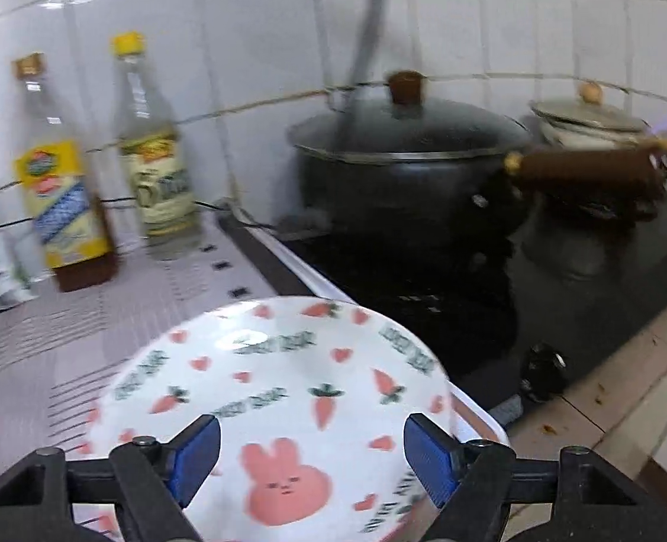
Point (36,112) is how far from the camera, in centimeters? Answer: 35.5 cm
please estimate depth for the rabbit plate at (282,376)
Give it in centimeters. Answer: 27.5 cm
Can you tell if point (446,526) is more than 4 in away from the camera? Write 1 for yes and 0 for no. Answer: 0
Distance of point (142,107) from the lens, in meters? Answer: 0.395 m
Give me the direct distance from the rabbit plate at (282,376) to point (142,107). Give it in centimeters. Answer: 31.0 cm
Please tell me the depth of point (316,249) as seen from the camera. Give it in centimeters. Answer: 45.9 cm
